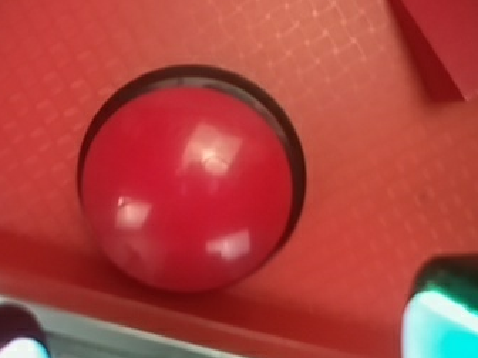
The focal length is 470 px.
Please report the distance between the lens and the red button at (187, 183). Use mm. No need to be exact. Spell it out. one hundred forty-six millimetres
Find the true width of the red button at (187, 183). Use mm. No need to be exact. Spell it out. seventy-eight millimetres
